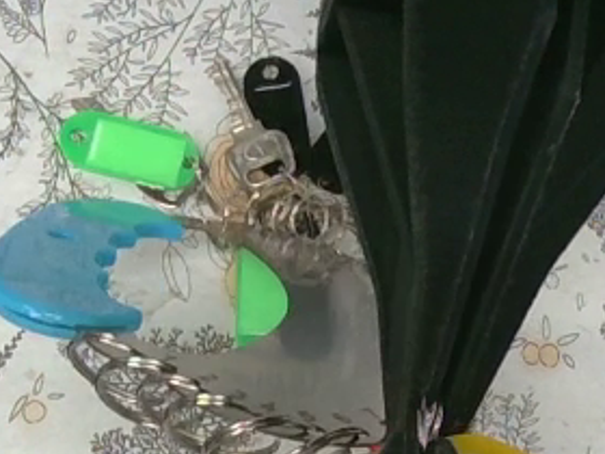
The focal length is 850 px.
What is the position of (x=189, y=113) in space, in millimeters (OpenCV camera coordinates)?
(-41, -41, 335)

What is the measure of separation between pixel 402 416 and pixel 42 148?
21.2 cm

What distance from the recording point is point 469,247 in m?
0.13

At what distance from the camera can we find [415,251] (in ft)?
0.44

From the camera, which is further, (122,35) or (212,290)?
(122,35)

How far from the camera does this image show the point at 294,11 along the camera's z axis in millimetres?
355

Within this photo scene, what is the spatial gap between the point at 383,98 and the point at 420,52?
0.133 ft

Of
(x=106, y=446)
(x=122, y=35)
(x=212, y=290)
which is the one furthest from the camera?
(x=122, y=35)

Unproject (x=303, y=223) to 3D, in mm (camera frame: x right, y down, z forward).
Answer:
(1, -1, 326)

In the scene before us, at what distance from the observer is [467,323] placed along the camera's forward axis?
0.14 m

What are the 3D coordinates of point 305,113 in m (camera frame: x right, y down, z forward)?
(0.002, -0.043, 0.340)

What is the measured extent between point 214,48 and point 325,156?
59 mm

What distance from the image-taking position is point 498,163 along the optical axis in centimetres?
12.6

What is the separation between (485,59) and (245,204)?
21.9cm

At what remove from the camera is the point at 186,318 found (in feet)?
1.02

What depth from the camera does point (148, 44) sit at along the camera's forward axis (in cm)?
34.1

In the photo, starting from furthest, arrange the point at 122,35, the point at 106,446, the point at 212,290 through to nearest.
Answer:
the point at 122,35, the point at 212,290, the point at 106,446

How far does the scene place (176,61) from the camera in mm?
341

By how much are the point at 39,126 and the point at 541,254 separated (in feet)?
0.76

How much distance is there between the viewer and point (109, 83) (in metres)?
0.33

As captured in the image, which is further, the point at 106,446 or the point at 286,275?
the point at 286,275
